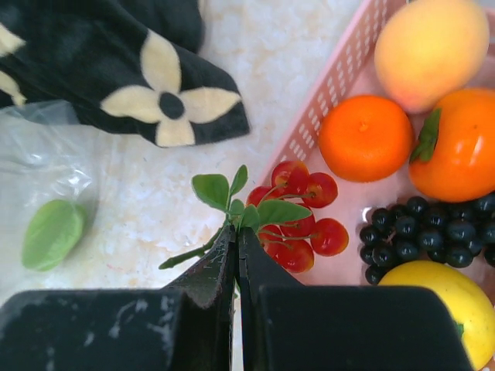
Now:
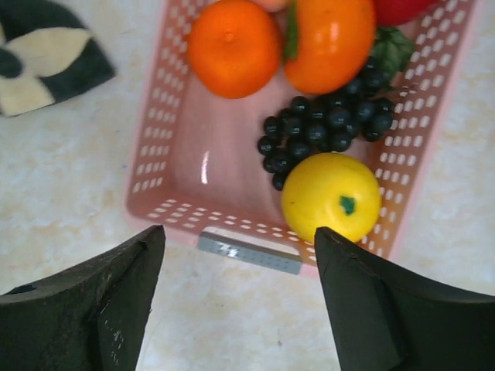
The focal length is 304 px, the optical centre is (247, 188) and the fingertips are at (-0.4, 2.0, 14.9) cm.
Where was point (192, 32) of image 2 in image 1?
[327, 116]
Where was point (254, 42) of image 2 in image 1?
[387, 137]
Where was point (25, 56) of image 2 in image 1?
[187, 104]
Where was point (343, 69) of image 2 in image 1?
[477, 183]
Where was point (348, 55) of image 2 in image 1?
[487, 171]
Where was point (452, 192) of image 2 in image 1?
out of view
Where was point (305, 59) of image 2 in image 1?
[437, 163]
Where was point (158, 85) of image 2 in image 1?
[287, 152]
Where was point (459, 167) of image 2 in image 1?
out of view
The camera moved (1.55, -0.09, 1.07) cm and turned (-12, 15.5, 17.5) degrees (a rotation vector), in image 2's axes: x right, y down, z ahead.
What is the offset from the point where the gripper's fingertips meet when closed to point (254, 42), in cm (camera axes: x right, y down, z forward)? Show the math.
Same point in image 1: (387, 137)
Lens distortion: small
With the camera's turn undone = (387, 137) rotated by (12, -15.5, -17.5) degrees = (273, 47)
Shift in x = 273 − 254 = 19 px
Pixels from centre = 273 − 247 = 26 px
Depth = (focal length × move right − pixels from centre × move ahead) / shift = (304 × 1.55 − 26 × 1.07) / 19 = (471.2 − 27.82) / 19 = 443.38 / 19 = 23.3 cm
Right of the camera = (x − centre x) × depth / focal length = (254 − 247) × 23.3 / 304 = 0.5 cm
Down from the camera = (y − centre y) × depth / focal length = (42 − 188) × 23.3 / 304 = -11.2 cm
Offset = (right, down, depth) − fingertips = (0.5, -11.2, 23.3) − (-0.4, 2.0, 14.9) = (0.9, -13.2, 8.4) cm
Between the fingers? no
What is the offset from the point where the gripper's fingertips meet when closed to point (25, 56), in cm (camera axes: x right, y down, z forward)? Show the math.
Same point in image 1: (187, 104)
Lens distortion: small, but the point shifts too little to triangulate reliably
Estimated depth ≈ 26.0 cm
Right of the camera ≈ -19.3 cm
Down from the camera ≈ -11.5 cm
Offset = (right, down, depth) − fingertips = (-19.3, -11.5, 26.0) − (-0.4, 2.0, 14.9) = (-18.9, -13.5, 11.1) cm
Between the fingers? no
